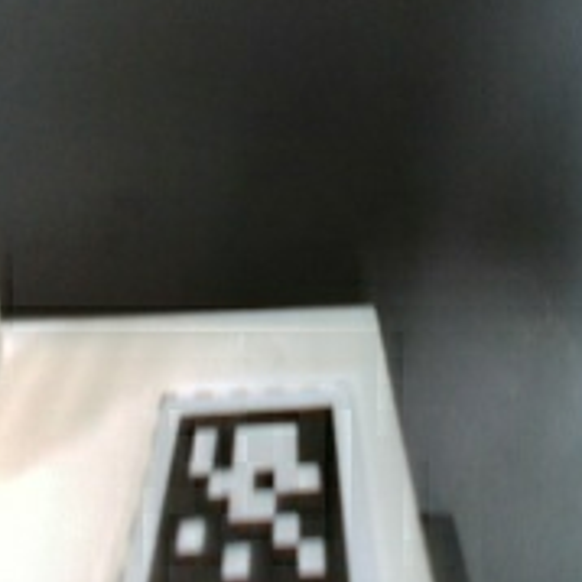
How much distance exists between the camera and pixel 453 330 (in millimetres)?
95

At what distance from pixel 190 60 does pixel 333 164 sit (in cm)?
2.6

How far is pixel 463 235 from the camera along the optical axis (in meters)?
0.091

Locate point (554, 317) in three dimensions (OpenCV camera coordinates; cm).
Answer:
(4.9, 0.3, 9.5)

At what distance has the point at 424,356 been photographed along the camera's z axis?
0.096m

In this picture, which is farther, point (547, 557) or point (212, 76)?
point (547, 557)

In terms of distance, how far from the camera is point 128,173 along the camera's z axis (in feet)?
0.290

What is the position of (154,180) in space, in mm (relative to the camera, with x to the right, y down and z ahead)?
(-23, -11, 89)

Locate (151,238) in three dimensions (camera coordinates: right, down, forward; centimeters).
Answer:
(-2.5, -0.5, 9.1)

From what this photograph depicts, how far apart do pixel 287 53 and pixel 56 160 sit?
0.040 meters

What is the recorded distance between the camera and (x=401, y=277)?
9.3cm

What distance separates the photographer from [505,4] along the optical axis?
0.273 feet

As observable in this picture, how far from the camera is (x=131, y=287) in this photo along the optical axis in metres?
0.093

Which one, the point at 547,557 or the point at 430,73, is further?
the point at 547,557

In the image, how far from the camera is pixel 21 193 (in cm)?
8.9

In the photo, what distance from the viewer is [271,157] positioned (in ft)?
0.289

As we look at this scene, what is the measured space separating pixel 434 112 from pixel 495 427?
3.8 centimetres

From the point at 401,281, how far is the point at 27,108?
0.216 feet
